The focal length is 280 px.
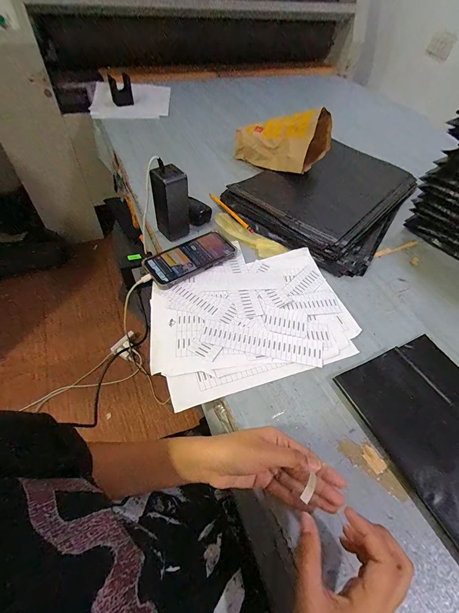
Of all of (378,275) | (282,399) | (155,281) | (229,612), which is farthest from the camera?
(378,275)

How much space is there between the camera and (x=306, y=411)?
0.386 metres

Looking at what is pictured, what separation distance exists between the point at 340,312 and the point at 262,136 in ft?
1.644

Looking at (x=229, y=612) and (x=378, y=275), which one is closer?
(x=229, y=612)

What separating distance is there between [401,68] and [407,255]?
60.62 inches

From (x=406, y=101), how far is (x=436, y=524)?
2.050m

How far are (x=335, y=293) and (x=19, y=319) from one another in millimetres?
1460

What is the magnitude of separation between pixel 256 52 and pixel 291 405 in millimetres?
1581

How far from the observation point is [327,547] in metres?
0.301

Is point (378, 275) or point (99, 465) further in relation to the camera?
point (378, 275)

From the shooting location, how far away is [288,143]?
691 mm

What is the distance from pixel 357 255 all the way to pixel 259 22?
4.217 ft

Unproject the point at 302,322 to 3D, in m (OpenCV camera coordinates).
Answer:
(0.123, 0.026, 0.473)

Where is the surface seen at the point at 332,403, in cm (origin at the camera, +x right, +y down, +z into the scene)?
(14.5, 13.6, 39.5)

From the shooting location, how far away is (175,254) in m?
0.533

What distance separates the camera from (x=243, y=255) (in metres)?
0.559

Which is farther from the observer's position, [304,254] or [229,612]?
[304,254]

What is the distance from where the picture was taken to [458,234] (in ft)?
1.897

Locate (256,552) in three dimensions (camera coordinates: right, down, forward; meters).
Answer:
(0.032, 0.299, 0.343)

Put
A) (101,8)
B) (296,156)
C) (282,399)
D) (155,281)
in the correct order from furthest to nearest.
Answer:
(101,8) → (296,156) → (155,281) → (282,399)

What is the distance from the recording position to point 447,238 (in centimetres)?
59.9

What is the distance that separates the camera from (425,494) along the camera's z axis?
13.02 inches

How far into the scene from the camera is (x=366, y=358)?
0.437 m
